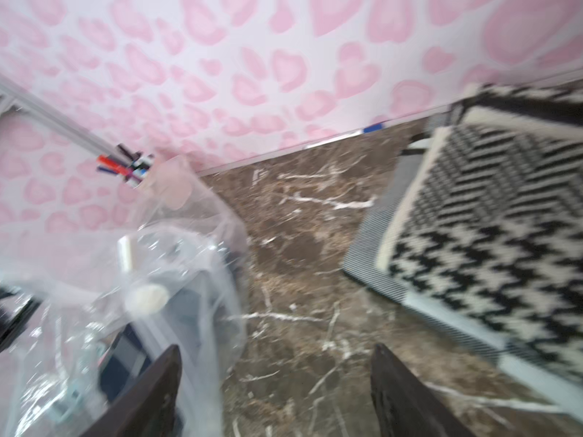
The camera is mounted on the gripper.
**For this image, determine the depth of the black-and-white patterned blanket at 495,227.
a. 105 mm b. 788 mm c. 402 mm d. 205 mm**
d

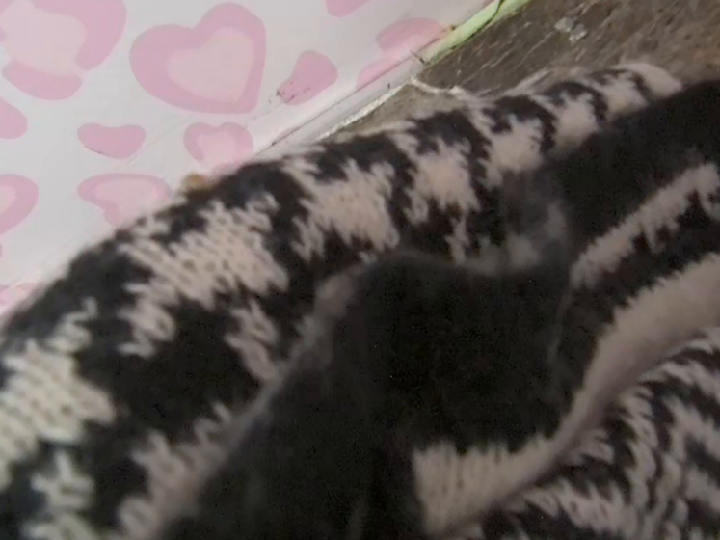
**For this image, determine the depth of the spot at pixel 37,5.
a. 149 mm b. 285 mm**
b

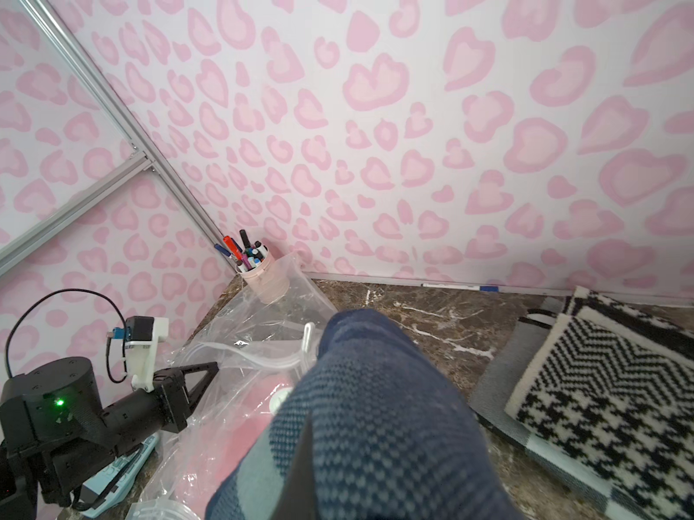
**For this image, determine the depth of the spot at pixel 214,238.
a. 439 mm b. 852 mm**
b

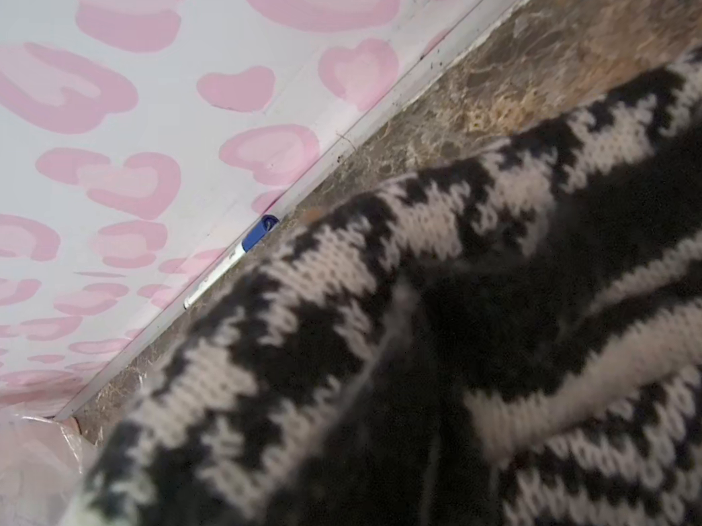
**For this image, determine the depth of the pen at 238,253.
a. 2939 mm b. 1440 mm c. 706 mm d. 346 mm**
d

